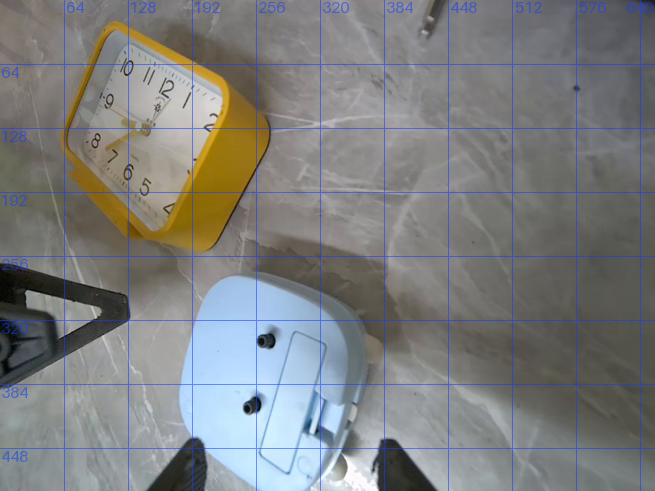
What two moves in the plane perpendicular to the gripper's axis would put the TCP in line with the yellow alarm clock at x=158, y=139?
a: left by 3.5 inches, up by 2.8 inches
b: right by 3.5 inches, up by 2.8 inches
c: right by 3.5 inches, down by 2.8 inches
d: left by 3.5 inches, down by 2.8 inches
a

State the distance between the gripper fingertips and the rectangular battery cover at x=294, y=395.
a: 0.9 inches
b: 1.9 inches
b

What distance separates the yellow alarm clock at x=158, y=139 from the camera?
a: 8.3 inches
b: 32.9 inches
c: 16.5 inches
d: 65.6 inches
a

